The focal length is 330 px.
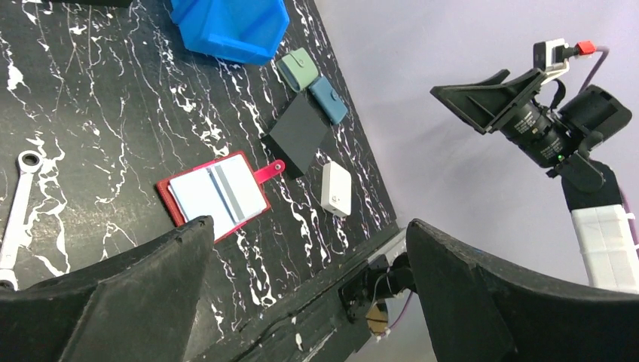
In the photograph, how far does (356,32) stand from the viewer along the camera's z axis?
89.0 centimetres

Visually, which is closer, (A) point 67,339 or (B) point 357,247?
(A) point 67,339

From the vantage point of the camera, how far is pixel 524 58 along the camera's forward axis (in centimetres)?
68.8

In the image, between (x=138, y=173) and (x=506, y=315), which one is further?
(x=138, y=173)

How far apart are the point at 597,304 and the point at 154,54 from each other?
531mm

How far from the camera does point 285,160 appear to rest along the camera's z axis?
1.912ft

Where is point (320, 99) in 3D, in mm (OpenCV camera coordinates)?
(16, -192, 739)

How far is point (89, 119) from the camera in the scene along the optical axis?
1.205ft

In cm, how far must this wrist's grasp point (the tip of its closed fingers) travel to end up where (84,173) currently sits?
31.5

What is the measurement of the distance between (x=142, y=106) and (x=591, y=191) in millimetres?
605

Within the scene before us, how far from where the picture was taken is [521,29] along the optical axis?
26.83 inches

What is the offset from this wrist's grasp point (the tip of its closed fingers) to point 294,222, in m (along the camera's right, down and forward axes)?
(-0.032, 0.050, 0.424)

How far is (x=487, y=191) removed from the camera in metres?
0.776

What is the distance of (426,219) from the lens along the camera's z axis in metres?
0.874

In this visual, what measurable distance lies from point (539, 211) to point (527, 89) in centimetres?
42.1

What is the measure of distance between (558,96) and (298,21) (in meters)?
0.584

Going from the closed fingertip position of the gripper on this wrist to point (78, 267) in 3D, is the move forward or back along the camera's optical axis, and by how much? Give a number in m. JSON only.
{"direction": "forward", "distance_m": 0.168}

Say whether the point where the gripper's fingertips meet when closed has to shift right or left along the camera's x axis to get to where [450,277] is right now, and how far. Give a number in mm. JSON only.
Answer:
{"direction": "right", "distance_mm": 45}

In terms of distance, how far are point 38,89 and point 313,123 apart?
1.441ft

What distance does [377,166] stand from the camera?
90.7 centimetres

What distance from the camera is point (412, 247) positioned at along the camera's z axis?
0.139 metres

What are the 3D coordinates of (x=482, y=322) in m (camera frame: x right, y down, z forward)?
(0.043, 0.035, 0.082)

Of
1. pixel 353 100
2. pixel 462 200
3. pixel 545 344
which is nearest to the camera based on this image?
pixel 545 344

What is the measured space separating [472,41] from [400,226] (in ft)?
1.593

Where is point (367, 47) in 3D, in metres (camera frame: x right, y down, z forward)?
(0.146, -0.369, 0.880)

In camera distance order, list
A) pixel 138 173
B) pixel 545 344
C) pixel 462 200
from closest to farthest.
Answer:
pixel 545 344
pixel 138 173
pixel 462 200

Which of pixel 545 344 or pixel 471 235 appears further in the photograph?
pixel 471 235
